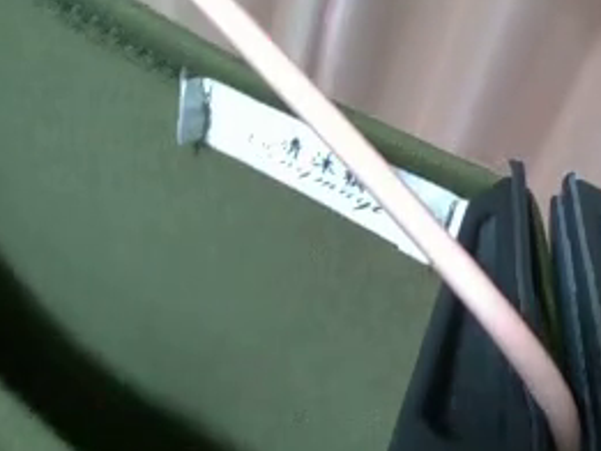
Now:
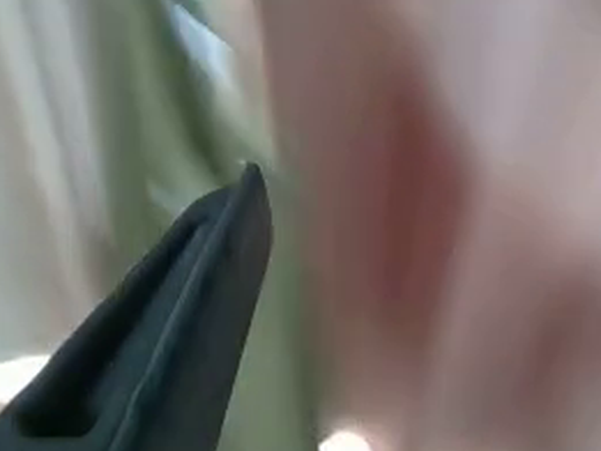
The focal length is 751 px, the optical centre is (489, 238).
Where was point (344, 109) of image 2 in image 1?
[501, 100]
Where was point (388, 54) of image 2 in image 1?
[547, 65]
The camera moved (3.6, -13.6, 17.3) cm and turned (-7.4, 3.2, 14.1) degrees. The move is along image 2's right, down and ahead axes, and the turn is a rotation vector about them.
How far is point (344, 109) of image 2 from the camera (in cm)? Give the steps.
In image 1: (501, 100)
Lens distortion: small
Without the rotation = (501, 100) rotated by (7.4, -3.2, -14.1) degrees = (412, 4)
Shift in y = 4 - 109 = -105 px
Pixels from centre = 4 - 238 = -234 px
Depth = (focal length × move down - pixels from centre × move ahead) / shift = (751 × (-13.6) - (-234) × 17.3) / (-105) = (-10213.6 - (-4048.2)) / (-105) = -6165.4 / (-105) = 58.7 cm
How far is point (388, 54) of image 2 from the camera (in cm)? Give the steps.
In image 1: (547, 65)
Lens distortion: small
Without the rotation = (547, 65) rotated by (7.4, -3.2, -14.1) degrees = (449, -44)
Shift in y = -44 - 54 = -98 px
Pixels from centre = -44 - 238 = -282 px
Depth = (focal length × move down - pixels from centre × move ahead) / shift = (751 × (-13.6) - (-282) × 17.3) / (-98) = (-10213.6 - (-4878.6)) / (-98) = -5335 / (-98) = 54.4 cm
